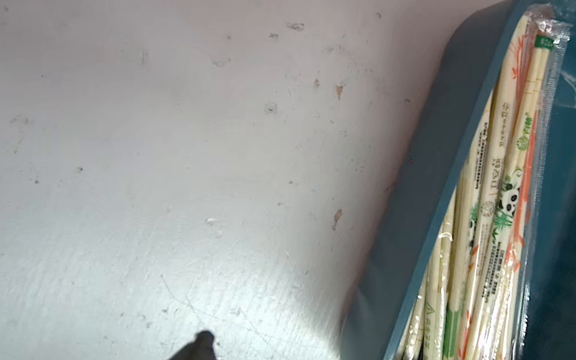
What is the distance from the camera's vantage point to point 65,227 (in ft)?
0.608

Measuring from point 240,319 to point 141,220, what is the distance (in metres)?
0.065

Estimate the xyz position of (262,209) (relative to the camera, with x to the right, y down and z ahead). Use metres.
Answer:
(-0.010, 0.013, 0.199)

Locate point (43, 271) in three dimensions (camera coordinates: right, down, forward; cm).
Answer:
(-9.1, 3.2, 18.8)

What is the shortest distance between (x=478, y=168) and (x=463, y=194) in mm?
17

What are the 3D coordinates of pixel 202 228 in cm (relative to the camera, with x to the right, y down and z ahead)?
(-3.5, 2.0, 19.5)

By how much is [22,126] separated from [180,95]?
53 mm

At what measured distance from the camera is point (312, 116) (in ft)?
0.633

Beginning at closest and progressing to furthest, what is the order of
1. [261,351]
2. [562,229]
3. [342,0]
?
1. [342,0]
2. [261,351]
3. [562,229]

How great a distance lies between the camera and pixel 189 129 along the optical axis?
185 mm

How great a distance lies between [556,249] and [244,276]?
0.210 m

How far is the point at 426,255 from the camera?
0.507 feet

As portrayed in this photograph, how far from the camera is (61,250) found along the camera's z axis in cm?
18.7

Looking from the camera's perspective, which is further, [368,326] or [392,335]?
[368,326]

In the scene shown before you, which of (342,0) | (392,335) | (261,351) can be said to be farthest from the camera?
(261,351)

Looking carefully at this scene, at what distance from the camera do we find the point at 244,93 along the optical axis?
185 mm

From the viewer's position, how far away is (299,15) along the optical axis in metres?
0.181

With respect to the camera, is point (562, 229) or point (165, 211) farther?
point (562, 229)

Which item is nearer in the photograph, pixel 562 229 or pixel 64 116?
pixel 64 116

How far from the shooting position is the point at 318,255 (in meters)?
0.210

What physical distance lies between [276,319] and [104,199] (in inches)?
3.71

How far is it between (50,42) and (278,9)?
8.5 centimetres

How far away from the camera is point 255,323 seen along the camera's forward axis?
21.1 centimetres
